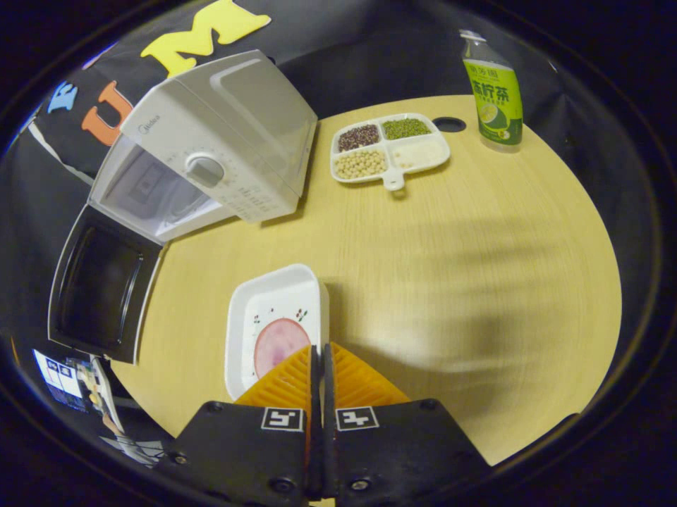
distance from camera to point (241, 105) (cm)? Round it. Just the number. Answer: 17
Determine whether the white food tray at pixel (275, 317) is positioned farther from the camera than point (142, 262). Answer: no
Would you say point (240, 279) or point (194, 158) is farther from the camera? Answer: point (240, 279)
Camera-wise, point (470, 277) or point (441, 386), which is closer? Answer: point (441, 386)
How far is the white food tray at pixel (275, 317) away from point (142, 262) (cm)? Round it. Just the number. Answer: 42
